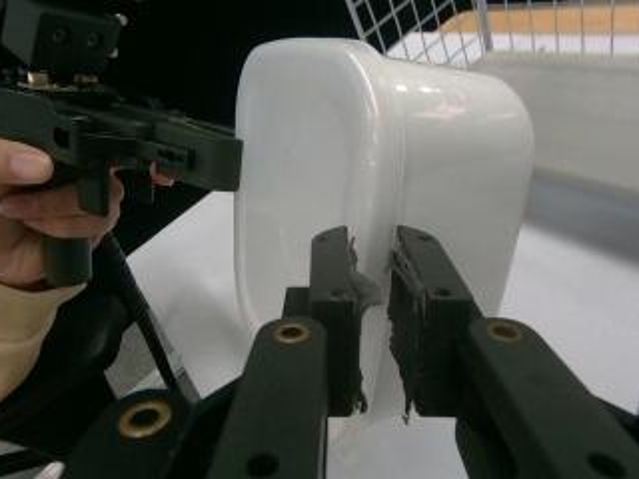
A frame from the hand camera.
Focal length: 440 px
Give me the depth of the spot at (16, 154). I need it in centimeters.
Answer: 19.5 cm
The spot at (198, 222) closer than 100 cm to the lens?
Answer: yes
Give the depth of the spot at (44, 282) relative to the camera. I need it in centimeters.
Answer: 28.4 cm
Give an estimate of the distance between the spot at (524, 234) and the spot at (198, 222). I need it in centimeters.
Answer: 34.9 cm
